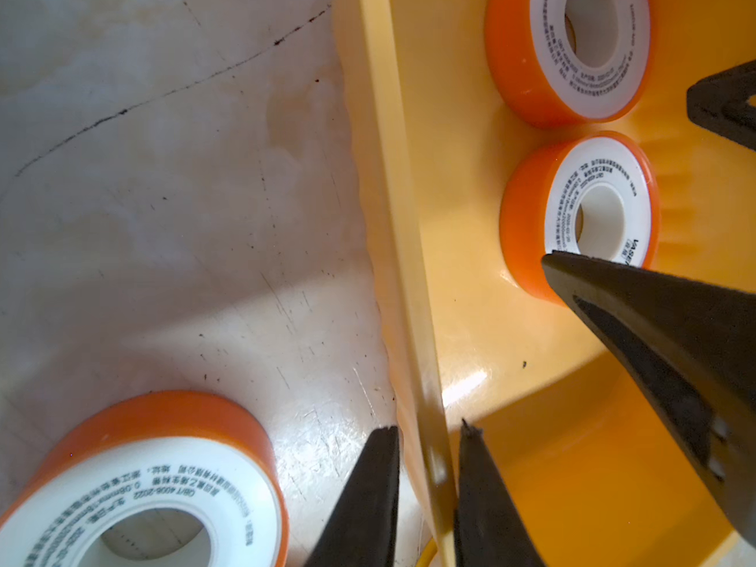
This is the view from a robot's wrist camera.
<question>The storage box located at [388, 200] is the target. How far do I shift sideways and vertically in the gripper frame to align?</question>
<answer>left by 0.006 m, then up by 0.059 m</answer>
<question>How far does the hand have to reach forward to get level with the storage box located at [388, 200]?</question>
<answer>0.008 m</answer>
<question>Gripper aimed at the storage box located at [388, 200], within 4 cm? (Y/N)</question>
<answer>N</answer>
